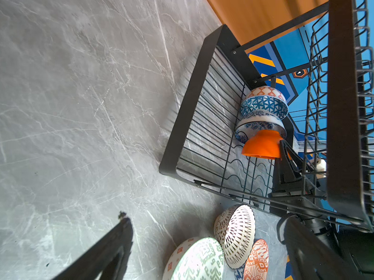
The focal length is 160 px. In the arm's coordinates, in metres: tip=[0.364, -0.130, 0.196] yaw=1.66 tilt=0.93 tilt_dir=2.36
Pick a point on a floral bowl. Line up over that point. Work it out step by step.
Floral bowl: pixel (258, 124)
Where the gripper would land: (115, 184)
Gap right in the picture ≈ 0.258 m
Gap up in the picture ≈ 0.097 m
Picture right, in the arm's axes = (cos(yaw), sin(yaw)) = (cos(1.66), sin(1.66)) = (-0.089, 0.996)
Picture up, in the arm's axes = (-sin(yaw), cos(yaw)) = (-0.996, -0.089)
Move = gap right · picture right + gap up · picture up = 0.258 · (-0.089, 0.996) + 0.097 · (-0.996, -0.089) = (-0.120, 0.248) m
Goal = tip + move = (0.364, -0.130) + (-0.120, 0.248) = (0.244, 0.118) m
Length of the move = √((-0.120)² + 0.248²) = 0.276 m
Lined up to begin with (within 0.02 m)? 0.276 ≥ 0.02, so no
